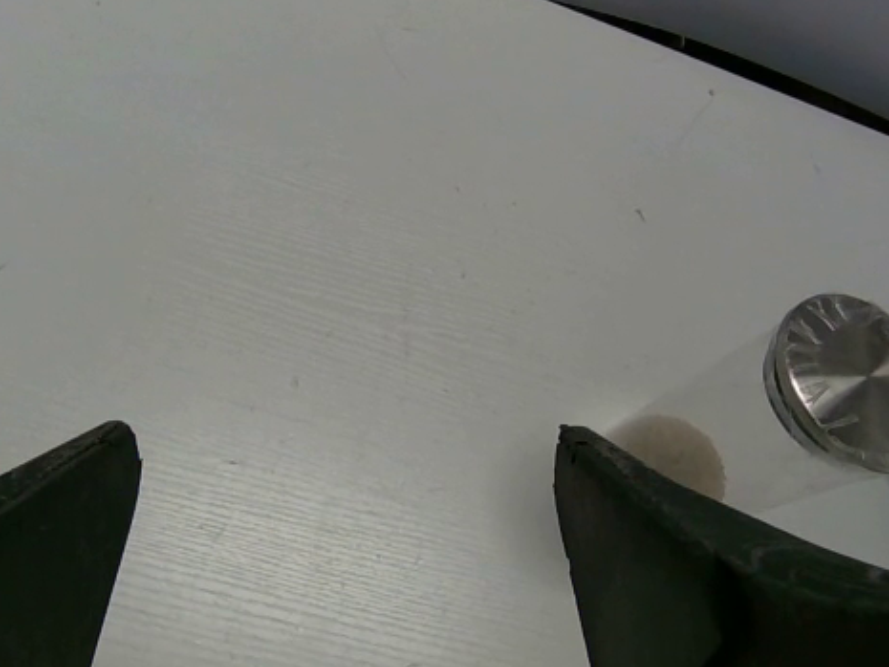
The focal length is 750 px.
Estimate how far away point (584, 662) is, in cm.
35.4
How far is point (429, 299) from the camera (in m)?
0.416
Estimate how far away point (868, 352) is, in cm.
26.8
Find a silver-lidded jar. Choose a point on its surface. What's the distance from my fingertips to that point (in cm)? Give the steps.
Where the fingertips would meet: pixel (342, 441), depth: about 14.9 cm
Silver-lidded jar: pixel (828, 402), depth: about 25.6 cm
Forward = object depth - fingertip depth = 25.6 - 14.9 = 10.7 cm
Right of the fingertips: about 16.3 cm
Down from the fingertips: about -0.1 cm
Total distance = sqrt(forward^2 + right^2 + down^2) = sqrt(10.7^2 + 16.3^2 + (-0.1)^2) = 19.5 cm
